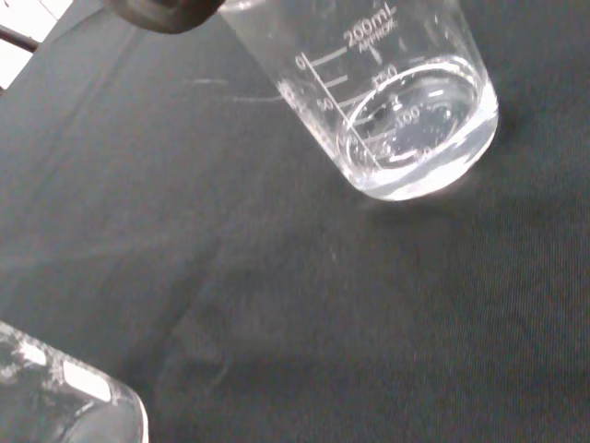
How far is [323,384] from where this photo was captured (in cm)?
18.5

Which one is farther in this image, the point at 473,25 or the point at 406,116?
the point at 473,25

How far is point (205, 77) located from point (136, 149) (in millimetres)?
67

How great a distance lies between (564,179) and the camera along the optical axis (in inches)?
7.14

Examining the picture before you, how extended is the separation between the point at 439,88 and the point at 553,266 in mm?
67

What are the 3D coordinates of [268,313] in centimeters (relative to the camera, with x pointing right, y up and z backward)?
(-1.1, -3.5, -21.7)

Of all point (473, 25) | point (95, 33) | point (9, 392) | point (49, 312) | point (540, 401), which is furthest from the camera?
point (95, 33)

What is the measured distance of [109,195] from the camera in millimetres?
355

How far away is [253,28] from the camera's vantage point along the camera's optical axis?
168mm

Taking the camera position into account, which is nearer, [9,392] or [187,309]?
[9,392]

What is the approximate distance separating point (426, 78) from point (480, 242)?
0.183 ft

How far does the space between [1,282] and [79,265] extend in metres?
0.079

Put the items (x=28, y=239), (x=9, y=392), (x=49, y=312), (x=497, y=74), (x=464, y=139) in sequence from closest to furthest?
(x=9, y=392) → (x=464, y=139) → (x=497, y=74) → (x=49, y=312) → (x=28, y=239)

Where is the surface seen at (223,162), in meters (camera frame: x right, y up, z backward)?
(-0.040, 0.032, -0.303)

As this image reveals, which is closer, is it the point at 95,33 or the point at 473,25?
the point at 473,25

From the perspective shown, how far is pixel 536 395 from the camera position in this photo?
0.147 metres

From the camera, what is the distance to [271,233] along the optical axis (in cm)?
24.5

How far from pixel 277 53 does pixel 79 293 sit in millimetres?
192

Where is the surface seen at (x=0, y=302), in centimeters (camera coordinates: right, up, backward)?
(-18.2, -4.9, -34.9)

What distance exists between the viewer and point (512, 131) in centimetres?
20.5

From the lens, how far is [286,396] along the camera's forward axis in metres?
0.190

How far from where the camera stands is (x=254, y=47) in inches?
7.00

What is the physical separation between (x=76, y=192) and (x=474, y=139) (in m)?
0.281
